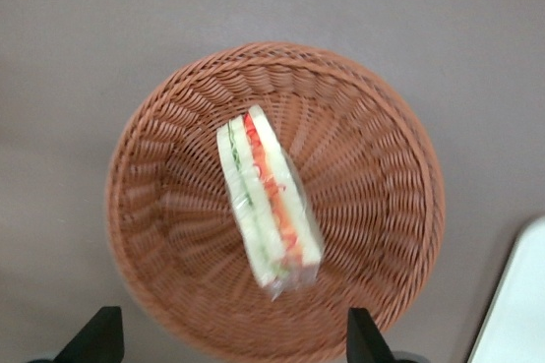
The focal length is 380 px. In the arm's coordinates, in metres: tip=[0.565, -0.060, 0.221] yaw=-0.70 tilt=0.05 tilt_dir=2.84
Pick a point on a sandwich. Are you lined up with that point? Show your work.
Sandwich: pixel (267, 202)
Where the gripper would land: (255, 235)
Error right in the image ≈ 0.008 m
Error up in the image ≈ 0.022 m
Image right, in the arm's axes = (cos(yaw), sin(yaw)) = (cos(-0.70), sin(-0.70)) = (0.765, -0.644)
Image up, in the arm's axes = (-sin(yaw), cos(yaw)) = (0.644, 0.765)
Move = error right · image right + error up · image up = 0.008 · (0.765, -0.644) + 0.022 · (0.644, 0.765) = (0.020, 0.012) m
New position = tip + move = (0.565, -0.060) + (0.020, 0.012) = (0.585, -0.048) m
Distance to move = √(0.020² + 0.012²) = 0.023 m
Lined up (within 0.02 m)? 0.023 ≥ 0.02, so no
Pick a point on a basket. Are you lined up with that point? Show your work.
Basket: pixel (382, 138)
Where the gripper would land: (255, 235)
Error right in the image ≈ 0.106 m
Error up in the image ≈ 0.065 m
Image right, in the arm's axes = (cos(yaw), sin(yaw)) = (cos(-0.70), sin(-0.70)) = (0.765, -0.644)
Image up, in the arm's axes = (-sin(yaw), cos(yaw)) = (0.644, 0.765)
Move = error right · image right + error up · image up = 0.106 · (0.765, -0.644) + 0.065 · (0.644, 0.765) = (0.123, -0.019) m
New position = tip + move = (0.565, -0.060) + (0.123, -0.019) = (0.688, -0.079) m
Distance to move = √(0.123² + (-0.019)²) = 0.124 m
Lined up (within 0.02 m)? 0.124 ≥ 0.02, so no
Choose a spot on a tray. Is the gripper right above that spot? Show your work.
Tray: pixel (539, 313)
Where the gripper would land: (255, 235)
Error right in the image ≈ 0.285 m
Error up in the image ≈ -0.118 m
Image right, in the arm's axes = (cos(yaw), sin(yaw)) = (cos(-0.70), sin(-0.70)) = (0.765, -0.644)
Image up, in the arm's axes = (-sin(yaw), cos(yaw)) = (0.644, 0.765)
Move = error right · image right + error up · image up = 0.285 · (0.765, -0.644) + (-0.118) · (0.644, 0.765) = (0.142, -0.274) m
New position = tip + move = (0.565, -0.060) + (0.142, -0.274) = (0.707, -0.334) m
Distance to move = √(0.142² + (-0.274)²) = 0.309 m
Lined up (within 0.02 m)? 0.309 ≥ 0.02, so no
